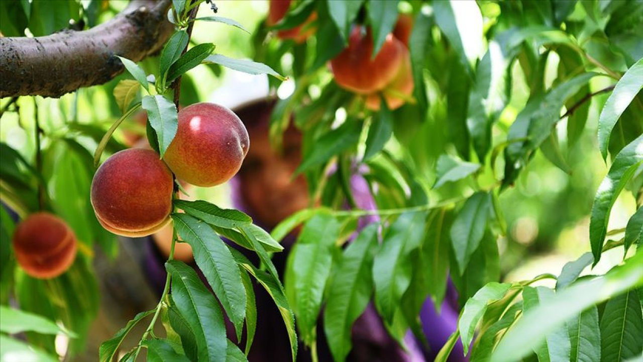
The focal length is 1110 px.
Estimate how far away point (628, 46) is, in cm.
99.5
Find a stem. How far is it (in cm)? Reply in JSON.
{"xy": [38, 156], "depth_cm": 114.6}
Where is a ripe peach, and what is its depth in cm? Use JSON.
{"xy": [132, 192], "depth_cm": 83.6}
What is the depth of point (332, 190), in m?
1.304
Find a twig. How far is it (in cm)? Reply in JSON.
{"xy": [186, 49], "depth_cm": 85.3}
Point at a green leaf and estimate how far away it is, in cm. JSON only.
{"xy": [310, 271], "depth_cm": 106.3}
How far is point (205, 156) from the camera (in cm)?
84.6
